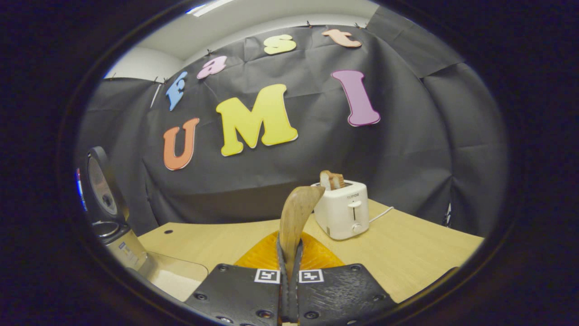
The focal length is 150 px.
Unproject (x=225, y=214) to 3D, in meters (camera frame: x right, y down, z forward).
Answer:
(-0.303, 0.216, 0.660)

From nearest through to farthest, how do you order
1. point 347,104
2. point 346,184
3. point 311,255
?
point 311,255
point 346,184
point 347,104

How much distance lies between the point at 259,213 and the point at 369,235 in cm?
46.3

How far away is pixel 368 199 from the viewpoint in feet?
1.938

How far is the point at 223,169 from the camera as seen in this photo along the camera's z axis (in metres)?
0.630

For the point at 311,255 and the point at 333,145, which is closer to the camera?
the point at 311,255

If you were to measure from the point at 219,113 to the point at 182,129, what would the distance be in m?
0.275

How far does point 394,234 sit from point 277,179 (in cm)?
47.8

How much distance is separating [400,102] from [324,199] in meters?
0.633

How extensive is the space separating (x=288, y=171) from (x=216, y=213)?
1.432ft

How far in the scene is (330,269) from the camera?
0.220 feet

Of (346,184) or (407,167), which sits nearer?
(346,184)

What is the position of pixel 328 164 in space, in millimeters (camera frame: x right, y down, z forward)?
(160, -51, 565)

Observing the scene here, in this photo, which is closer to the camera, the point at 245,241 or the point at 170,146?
the point at 245,241

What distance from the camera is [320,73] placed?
0.518 metres

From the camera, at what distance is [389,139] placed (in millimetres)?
511

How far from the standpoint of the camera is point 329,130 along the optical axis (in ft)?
1.748

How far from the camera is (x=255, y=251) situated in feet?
0.320

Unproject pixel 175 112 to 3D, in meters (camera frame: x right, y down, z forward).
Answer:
(-0.743, -0.481, 0.686)

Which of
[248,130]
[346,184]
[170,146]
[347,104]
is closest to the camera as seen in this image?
[346,184]

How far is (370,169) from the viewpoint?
558 mm

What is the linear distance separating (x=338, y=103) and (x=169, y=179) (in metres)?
0.989

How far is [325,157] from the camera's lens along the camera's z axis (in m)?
0.560
